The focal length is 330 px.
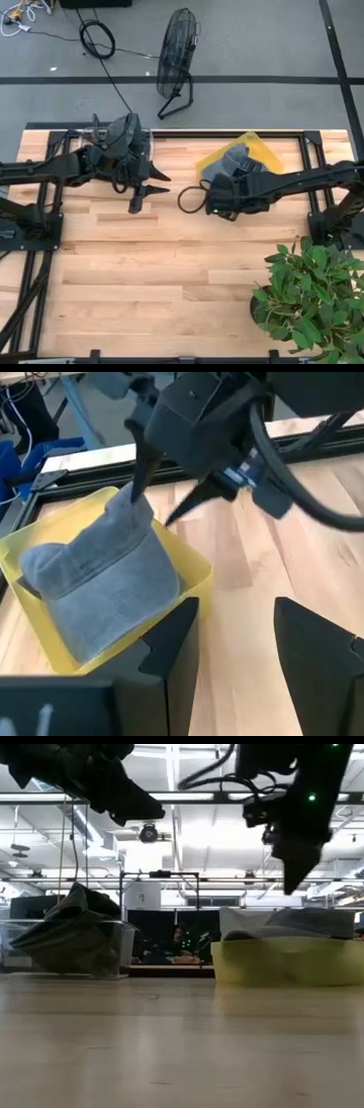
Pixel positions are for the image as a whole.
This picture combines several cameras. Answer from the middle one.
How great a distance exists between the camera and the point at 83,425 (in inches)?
80.17

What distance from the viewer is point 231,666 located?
0.341 m

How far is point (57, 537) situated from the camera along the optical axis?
0.508 metres

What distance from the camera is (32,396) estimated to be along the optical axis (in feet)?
6.662

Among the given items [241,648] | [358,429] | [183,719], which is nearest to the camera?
[183,719]

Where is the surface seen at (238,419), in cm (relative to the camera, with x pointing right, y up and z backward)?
(3.4, 8.0, -19.5)

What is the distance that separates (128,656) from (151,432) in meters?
0.161

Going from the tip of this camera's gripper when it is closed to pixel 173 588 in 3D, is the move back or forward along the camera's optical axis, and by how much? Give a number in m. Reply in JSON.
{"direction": "forward", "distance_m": 0.231}

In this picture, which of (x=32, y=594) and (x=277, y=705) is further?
(x=32, y=594)

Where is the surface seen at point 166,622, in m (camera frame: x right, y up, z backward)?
(-0.004, -0.018, -0.085)

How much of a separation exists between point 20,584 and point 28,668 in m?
0.095

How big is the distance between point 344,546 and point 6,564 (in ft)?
1.470

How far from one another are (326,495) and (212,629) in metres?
0.303

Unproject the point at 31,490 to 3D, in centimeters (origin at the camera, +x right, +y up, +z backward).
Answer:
(-27.6, 11.7, -62.9)

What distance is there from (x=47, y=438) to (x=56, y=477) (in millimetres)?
2016

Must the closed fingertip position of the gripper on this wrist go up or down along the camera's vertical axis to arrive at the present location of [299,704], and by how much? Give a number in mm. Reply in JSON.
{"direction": "down", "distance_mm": 19}

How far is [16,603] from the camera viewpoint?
0.463 metres

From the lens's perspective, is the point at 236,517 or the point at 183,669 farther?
the point at 236,517

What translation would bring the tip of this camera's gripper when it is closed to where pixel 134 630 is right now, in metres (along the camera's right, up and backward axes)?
(-0.064, -0.052, -0.203)

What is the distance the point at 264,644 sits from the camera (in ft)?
1.153

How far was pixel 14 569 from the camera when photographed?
1.457ft

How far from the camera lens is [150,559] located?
349 millimetres

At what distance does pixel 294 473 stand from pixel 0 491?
2.356 metres

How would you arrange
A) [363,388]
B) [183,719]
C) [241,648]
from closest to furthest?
[183,719], [363,388], [241,648]

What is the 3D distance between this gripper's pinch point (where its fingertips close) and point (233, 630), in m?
0.274

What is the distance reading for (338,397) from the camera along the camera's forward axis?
0.164 metres
